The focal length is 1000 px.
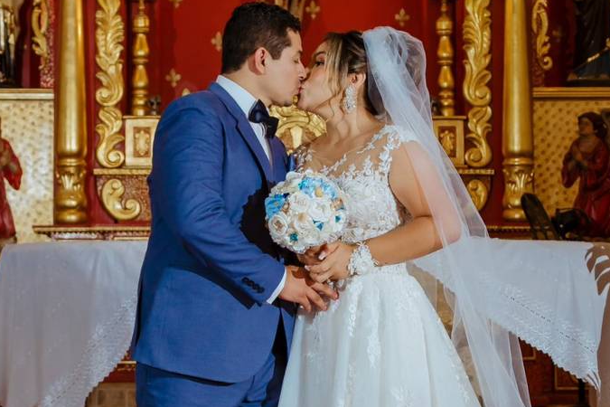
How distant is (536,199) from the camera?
633 cm

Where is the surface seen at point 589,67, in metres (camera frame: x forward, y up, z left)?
(7.72, 1.05, -2.19)

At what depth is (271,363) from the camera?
2.83 metres

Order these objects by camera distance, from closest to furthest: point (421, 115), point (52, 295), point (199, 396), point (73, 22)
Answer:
point (199, 396) → point (421, 115) → point (52, 295) → point (73, 22)

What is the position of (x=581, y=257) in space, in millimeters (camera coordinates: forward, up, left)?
(4112, -221, -1135)

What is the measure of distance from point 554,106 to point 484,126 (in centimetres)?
75

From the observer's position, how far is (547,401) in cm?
686

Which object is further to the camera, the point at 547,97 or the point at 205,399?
the point at 547,97

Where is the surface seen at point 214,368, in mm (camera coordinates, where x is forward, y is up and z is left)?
(2570, -425, 233)

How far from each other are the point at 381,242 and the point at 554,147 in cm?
504

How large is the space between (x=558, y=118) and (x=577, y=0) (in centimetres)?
93

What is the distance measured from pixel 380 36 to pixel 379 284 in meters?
0.79

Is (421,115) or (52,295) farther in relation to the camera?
(52,295)

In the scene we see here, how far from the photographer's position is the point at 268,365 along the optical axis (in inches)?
111

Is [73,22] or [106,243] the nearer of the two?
[106,243]

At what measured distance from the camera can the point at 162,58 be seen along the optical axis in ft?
25.4

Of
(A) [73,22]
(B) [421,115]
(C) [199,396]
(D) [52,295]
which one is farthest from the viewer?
(A) [73,22]

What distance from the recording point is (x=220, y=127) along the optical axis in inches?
104

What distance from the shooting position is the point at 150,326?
2615 millimetres

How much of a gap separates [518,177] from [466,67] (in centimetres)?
89

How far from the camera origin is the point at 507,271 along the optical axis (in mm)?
4067

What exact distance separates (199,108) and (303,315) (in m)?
0.73

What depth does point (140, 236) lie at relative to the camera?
22.8ft
